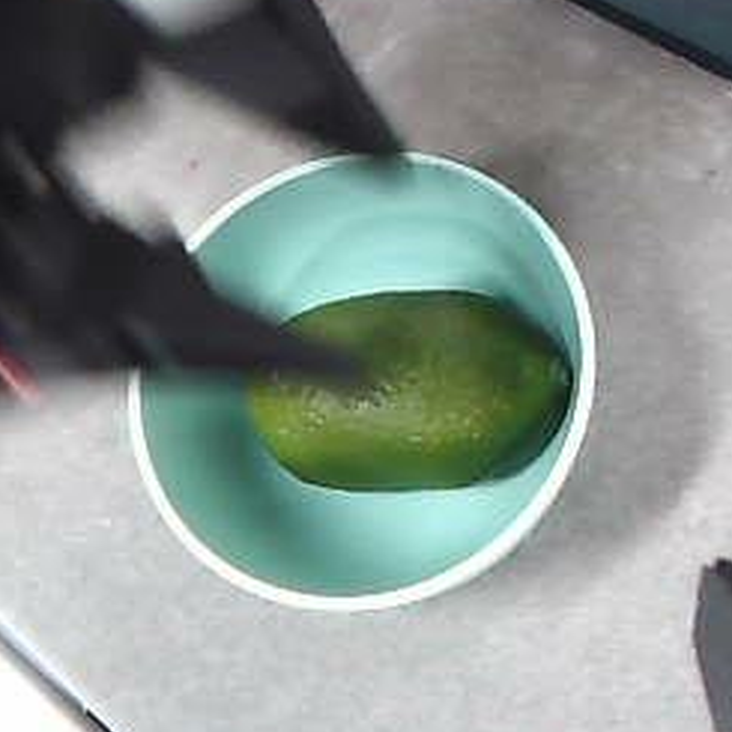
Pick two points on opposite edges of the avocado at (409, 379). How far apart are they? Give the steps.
True size ≈ 5.0 cm
Edges: (409, 294), (409, 488)
Apparent size = 488 - 294 = 194 px
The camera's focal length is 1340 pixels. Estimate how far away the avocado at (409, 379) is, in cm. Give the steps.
Distance from the camera = focal length × true size / apparent size = 1340 × 5.0 / 194 = 34.5 cm
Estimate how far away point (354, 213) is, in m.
0.373
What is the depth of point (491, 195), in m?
0.341
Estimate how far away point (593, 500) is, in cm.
36.0
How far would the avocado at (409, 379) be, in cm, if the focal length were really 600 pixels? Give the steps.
Distance from the camera = focal length × true size / apparent size = 600 × 5.0 / 194 = 15.5 cm
